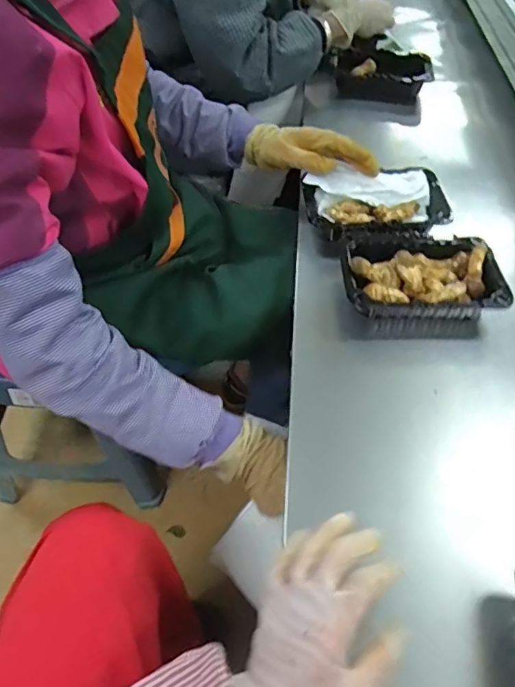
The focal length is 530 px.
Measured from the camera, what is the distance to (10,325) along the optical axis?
1.481ft

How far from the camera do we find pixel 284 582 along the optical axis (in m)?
0.401

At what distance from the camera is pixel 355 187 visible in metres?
0.676

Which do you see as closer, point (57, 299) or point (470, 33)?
point (57, 299)

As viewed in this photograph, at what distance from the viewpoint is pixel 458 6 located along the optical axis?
1138mm

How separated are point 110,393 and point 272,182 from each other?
2.244ft

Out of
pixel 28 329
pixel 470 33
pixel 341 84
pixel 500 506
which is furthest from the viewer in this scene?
pixel 470 33

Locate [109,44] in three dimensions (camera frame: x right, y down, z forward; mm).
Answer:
(-135, -273, 487)

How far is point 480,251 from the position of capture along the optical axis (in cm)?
62.6

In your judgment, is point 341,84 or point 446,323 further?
point 341,84

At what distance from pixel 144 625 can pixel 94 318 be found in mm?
268

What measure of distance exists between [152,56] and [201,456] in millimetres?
690

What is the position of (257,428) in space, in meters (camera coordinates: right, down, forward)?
(0.000, 0.091, 0.571)

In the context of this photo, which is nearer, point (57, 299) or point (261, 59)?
point (57, 299)

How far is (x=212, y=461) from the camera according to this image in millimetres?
553

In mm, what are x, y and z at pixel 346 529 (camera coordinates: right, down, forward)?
(69, 144, 415)

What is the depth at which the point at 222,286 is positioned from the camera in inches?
26.17

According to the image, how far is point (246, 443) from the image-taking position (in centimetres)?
55.5

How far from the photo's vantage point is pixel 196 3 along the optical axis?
0.782 metres

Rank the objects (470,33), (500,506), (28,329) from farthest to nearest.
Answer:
(470,33), (500,506), (28,329)

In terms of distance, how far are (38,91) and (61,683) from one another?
0.429m

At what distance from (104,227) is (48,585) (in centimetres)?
34.8

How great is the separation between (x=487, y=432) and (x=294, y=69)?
2.036 ft
